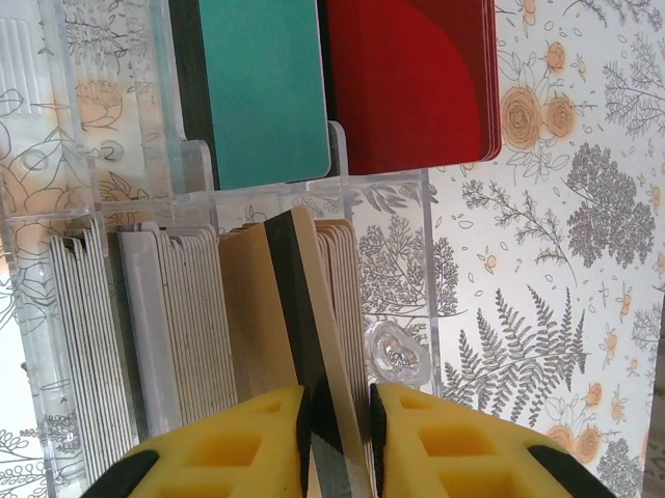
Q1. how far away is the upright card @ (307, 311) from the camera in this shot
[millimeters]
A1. around 85 mm

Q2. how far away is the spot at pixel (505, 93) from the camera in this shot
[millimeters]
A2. around 249 mm

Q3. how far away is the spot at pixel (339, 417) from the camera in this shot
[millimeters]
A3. around 85 mm

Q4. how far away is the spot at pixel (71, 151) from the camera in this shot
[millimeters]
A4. around 145 mm

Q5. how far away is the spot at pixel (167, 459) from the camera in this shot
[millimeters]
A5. around 62 mm

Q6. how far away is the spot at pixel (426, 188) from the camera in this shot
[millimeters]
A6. around 223 mm

